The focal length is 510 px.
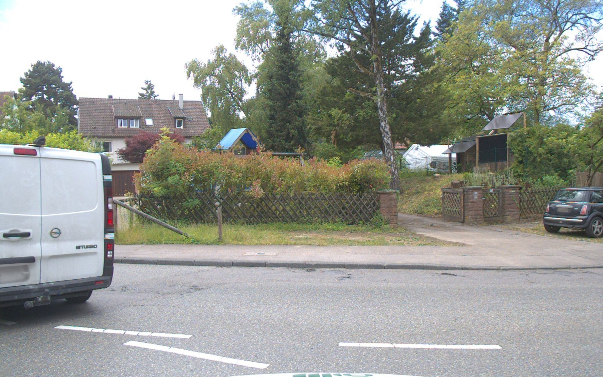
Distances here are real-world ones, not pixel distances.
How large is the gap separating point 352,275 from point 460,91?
2260 centimetres

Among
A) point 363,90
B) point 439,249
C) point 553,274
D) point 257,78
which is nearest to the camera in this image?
point 553,274

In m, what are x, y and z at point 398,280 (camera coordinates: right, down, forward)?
(1.60, 1.58, 8.84)

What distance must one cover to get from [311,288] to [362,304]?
1427 millimetres

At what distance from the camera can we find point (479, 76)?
89.4ft

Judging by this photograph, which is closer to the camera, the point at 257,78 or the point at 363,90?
the point at 363,90

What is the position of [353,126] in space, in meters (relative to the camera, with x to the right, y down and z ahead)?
(2.33, -2.79, 25.27)

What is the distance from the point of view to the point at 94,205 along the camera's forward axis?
5.82 meters

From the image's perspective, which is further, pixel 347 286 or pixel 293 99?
pixel 293 99

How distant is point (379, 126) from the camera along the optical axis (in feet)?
81.8

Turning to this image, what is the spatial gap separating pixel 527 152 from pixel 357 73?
8.21m

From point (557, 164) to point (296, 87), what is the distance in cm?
2067

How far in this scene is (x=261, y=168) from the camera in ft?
50.1

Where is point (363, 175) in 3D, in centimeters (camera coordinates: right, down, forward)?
(185, -31, 1647)

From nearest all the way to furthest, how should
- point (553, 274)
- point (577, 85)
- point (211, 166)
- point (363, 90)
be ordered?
1. point (553, 274)
2. point (211, 166)
3. point (363, 90)
4. point (577, 85)

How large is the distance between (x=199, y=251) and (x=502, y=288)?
21.4 ft

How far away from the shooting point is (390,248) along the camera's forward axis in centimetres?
1163

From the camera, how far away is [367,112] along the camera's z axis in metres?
23.1

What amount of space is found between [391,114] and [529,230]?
10833 millimetres

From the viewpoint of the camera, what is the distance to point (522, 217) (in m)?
18.0

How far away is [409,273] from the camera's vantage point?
959 cm

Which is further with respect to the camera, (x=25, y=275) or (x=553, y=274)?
(x=553, y=274)

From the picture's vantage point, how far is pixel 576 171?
20139 millimetres
